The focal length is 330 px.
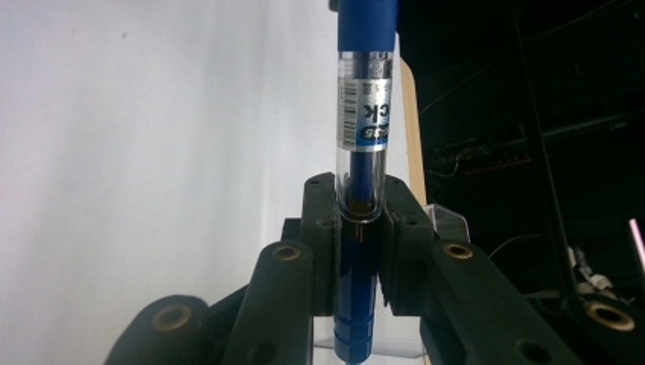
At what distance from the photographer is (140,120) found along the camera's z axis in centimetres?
17.2

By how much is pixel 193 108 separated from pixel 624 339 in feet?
0.672

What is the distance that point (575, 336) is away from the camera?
0.057 m

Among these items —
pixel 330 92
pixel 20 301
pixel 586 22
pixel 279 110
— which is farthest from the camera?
pixel 586 22

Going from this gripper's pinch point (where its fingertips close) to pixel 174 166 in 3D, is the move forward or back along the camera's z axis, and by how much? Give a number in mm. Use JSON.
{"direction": "forward", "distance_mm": 69}

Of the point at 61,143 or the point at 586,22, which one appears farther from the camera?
the point at 586,22

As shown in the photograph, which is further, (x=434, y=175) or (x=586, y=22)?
(x=434, y=175)

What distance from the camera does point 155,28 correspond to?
191 mm

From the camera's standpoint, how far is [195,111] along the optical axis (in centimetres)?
19.9

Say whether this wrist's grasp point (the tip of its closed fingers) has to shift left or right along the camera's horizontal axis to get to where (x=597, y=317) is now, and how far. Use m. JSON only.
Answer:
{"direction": "right", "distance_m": 0.039}

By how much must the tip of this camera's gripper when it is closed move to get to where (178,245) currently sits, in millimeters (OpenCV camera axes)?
(-84, 25, 61)

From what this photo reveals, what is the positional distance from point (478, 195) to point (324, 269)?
1840 mm

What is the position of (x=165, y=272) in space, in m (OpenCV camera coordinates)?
(-0.078, 0.045, 0.165)

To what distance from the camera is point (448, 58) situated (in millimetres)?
1365

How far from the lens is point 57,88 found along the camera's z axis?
146mm

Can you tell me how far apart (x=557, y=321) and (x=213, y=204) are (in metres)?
0.172

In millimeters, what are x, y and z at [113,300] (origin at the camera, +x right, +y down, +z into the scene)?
(-92, 52, 146)

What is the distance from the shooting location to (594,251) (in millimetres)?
1251

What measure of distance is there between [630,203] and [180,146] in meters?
1.555

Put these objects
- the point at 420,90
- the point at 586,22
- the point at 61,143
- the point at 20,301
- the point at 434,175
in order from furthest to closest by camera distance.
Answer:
the point at 434,175 → the point at 420,90 → the point at 586,22 → the point at 61,143 → the point at 20,301

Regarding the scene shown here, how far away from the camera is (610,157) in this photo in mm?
1241

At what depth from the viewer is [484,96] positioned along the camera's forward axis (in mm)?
1343

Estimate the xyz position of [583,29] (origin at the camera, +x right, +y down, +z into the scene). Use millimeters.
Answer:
(830, -485, 1037)

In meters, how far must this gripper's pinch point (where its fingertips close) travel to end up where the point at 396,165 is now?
0.294

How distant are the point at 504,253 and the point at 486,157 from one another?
1.664ft

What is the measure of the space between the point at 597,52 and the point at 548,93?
0.169m

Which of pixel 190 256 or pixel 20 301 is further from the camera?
pixel 190 256
